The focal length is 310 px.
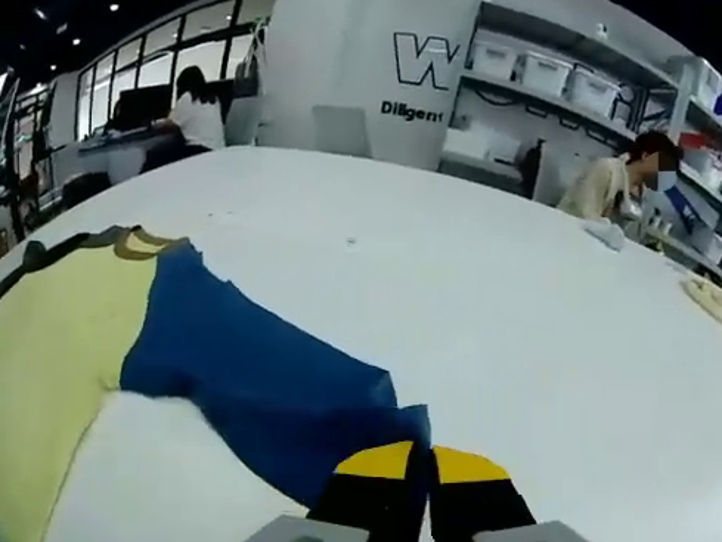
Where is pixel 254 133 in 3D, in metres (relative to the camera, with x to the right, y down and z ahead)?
(-0.757, -0.946, 1.916)

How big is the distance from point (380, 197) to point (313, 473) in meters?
0.50

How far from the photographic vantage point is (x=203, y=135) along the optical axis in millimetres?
1670

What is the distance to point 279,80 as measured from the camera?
2070 millimetres

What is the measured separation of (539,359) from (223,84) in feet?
9.39

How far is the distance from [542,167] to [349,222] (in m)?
1.33

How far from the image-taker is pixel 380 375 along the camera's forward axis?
0.666ft

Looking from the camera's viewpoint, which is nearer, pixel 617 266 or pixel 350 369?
pixel 350 369

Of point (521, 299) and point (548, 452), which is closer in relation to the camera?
point (548, 452)

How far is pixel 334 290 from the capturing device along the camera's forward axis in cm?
29.3

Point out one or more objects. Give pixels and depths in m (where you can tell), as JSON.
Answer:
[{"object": "shirt", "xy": [28, 364]}, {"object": "blue sleeve", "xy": [272, 377], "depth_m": 0.194}]

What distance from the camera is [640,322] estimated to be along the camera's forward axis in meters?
0.30

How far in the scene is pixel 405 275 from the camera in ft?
1.08

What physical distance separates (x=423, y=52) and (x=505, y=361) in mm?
2522

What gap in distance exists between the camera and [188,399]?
17.0 centimetres

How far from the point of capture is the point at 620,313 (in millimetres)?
313

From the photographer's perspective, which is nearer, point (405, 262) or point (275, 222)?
point (405, 262)

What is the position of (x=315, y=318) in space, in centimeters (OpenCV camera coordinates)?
(-3.8, 3.8, 25.5)
